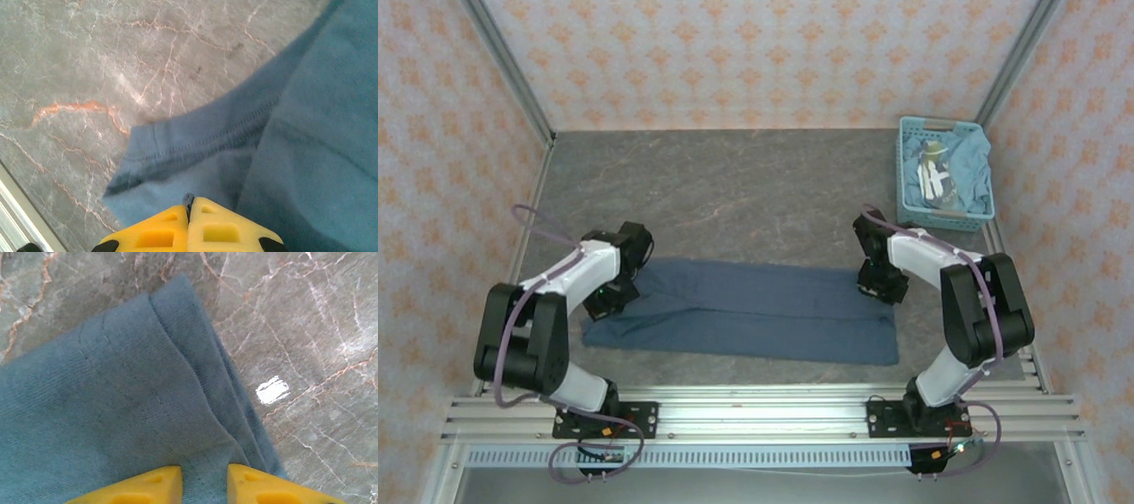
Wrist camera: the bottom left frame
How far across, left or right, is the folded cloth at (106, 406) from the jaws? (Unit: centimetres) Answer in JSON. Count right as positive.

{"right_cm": -2.7}

